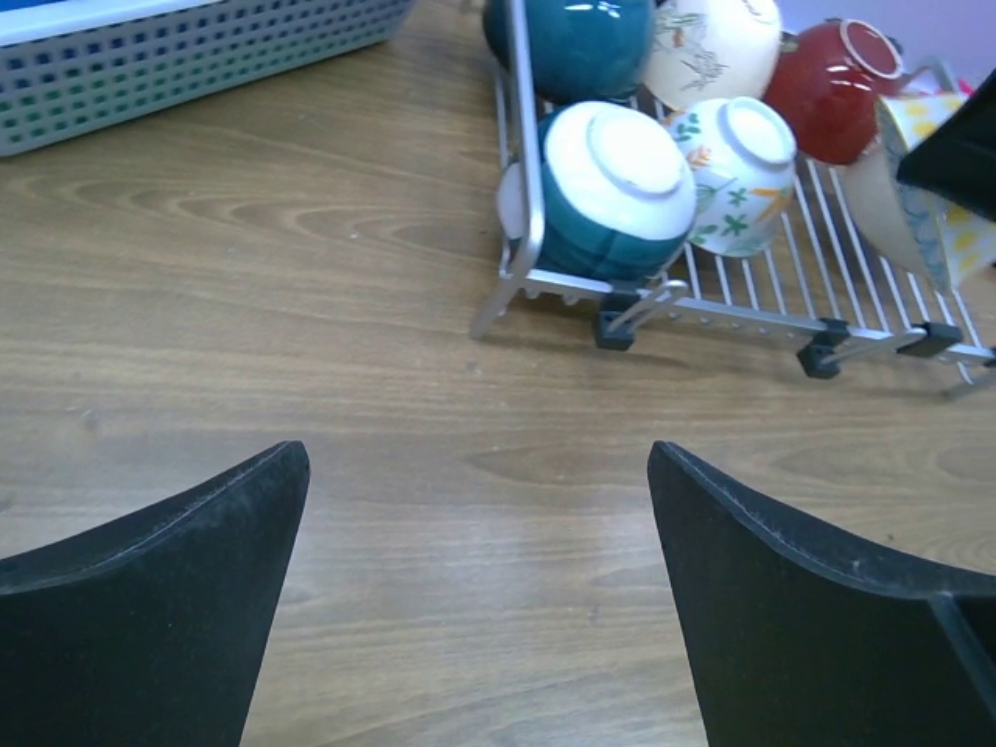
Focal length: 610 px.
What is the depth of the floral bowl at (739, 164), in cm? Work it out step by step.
True span ≈ 10.2 cm
Edges: (724, 98), (753, 254)
Span in pixels = sqrt((753 - 724)^2 + (254 - 98)^2) = 159 px
Distance from the camera = focal length * true span / span in pixels = 610 * 10.2 / 159 = 39.1 cm
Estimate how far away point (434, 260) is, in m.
0.383
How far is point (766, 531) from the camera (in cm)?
8.9
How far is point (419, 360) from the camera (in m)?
0.352
